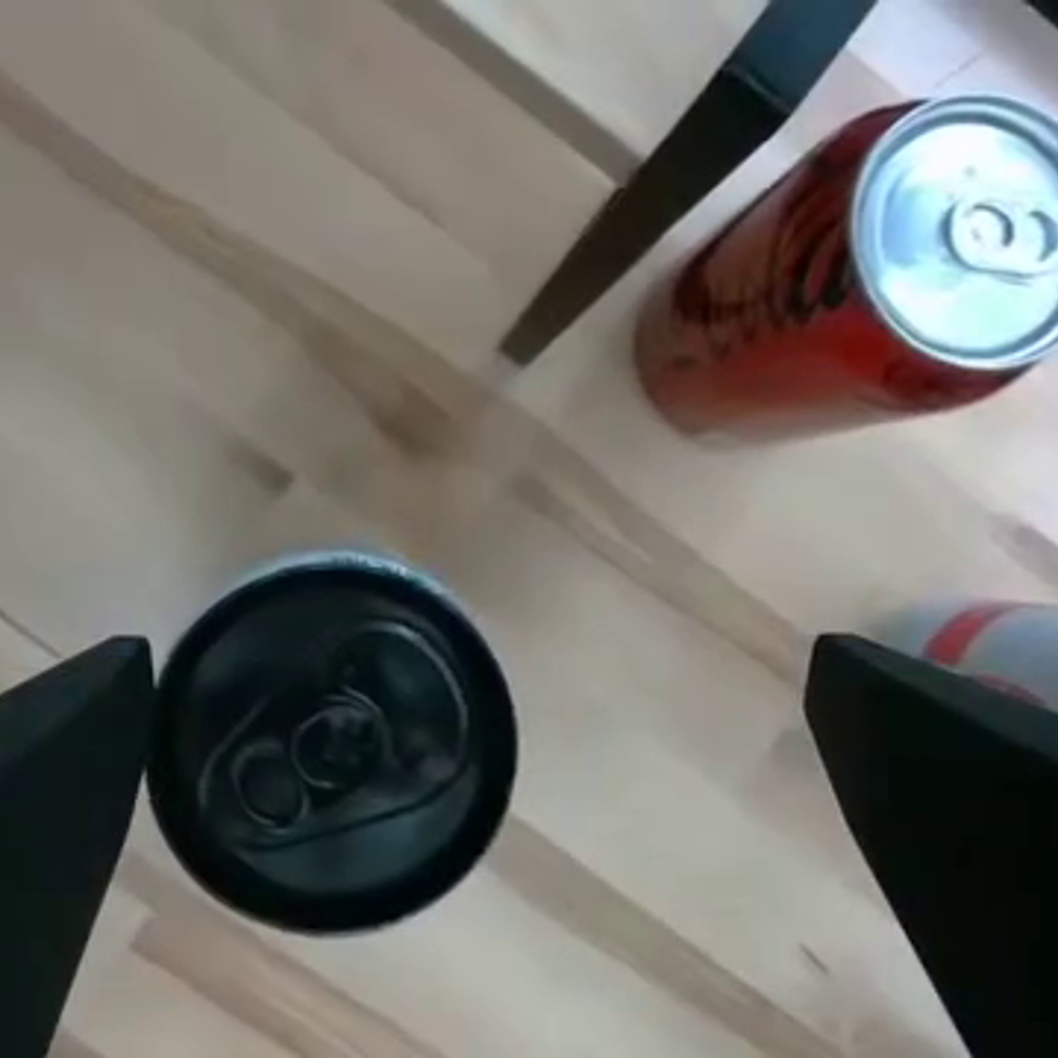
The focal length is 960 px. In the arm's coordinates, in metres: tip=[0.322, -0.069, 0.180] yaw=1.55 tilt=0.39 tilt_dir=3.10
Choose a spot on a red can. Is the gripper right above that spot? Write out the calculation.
Red can: at (903, 248)
Spot straight below the gripper: (481, 654)
Gap right in the picture ≈ 0.085 m
Gap up in the picture ≈ 0.075 m
Picture right, in the arm's axes = (cos(yaw), sin(yaw)) = (cos(1.55), sin(1.55)) = (0.021, 1.000)
Picture up, in the arm's axes = (-sin(yaw), cos(yaw)) = (-1.000, 0.021)
Move = gap right × picture right + gap up × picture up = 0.085 × (0.021, 1.000) + 0.075 × (-1.000, 0.021) = (-0.073, 0.087) m
Goal = tip + move = (0.322, -0.069) + (-0.073, 0.087) = (0.249, 0.018) m
Distance to move = √((-0.073)² + 0.087²) = 0.114 m
Lined up (within 0.02 m)? 0.114 ≥ 0.02, so no
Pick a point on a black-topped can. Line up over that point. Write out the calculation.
Black-topped can: at (333, 745)
Spot straight below the gripper: (481, 654)
Gap right in the picture ≈ -0.021 m
Gap up in the picture ≈ -0.012 m
Picture right, in the arm's axes = (cos(yaw), sin(yaw)) = (cos(1.55), sin(1.55)) = (0.021, 1.000)
Picture up, in the arm's axes = (-sin(yaw), cos(yaw)) = (-1.000, 0.021)
Move = gap right × picture right + gap up × picture up = -0.021 × (0.021, 1.000) + (-0.012) × (-1.000, 0.021) = (0.012, -0.021) m
Goal = tip + move = (0.322, -0.069) + (0.012, -0.021) = (0.334, -0.090) m
Distance to move = √(0.012² + (-0.021)²) = 0.024 m
Lined up before moving (within 0.02 m)? 0.024 ≥ 0.02, so no
